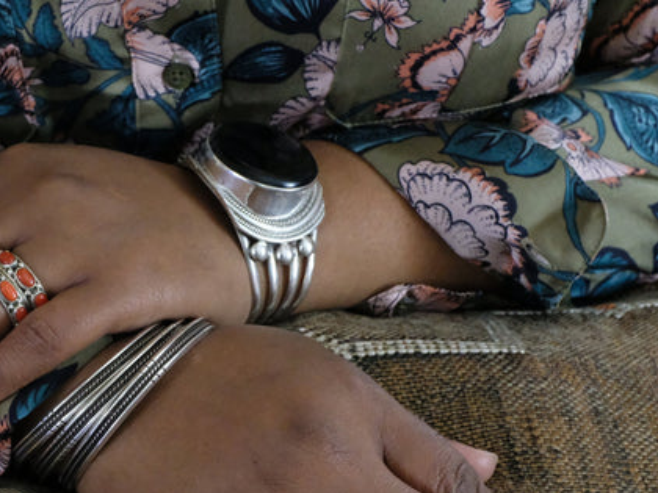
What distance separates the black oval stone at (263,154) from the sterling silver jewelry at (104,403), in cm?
10.1 centimeters
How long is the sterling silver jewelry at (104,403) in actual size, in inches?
2.9 inches
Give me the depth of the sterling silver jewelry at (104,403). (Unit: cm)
46.7 centimeters
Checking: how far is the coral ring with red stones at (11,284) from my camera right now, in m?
0.465 meters
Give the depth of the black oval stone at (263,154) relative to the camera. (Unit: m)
0.492 meters
